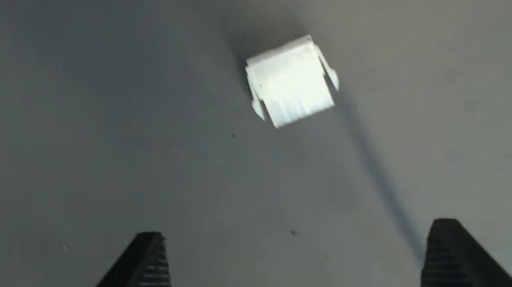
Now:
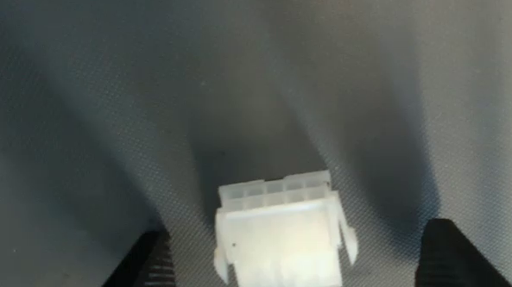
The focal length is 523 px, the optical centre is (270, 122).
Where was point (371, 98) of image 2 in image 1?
out of view
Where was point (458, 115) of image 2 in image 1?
out of view
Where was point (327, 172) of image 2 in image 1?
[308, 35]
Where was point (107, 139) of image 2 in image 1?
[175, 39]
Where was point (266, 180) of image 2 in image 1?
[273, 49]
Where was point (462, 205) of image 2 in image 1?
[400, 41]
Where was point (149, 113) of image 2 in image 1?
[195, 17]
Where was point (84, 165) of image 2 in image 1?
[165, 59]
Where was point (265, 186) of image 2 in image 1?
[272, 50]
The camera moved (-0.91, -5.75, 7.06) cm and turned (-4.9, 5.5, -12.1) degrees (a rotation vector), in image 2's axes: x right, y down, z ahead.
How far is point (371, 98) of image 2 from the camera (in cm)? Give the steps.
In image 1: out of view, so can't triangulate
Depth by eye ≈ 11.0 cm
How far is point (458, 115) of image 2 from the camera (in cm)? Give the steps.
In image 1: out of view, so can't triangulate
Depth by eye ≈ 11.3 cm
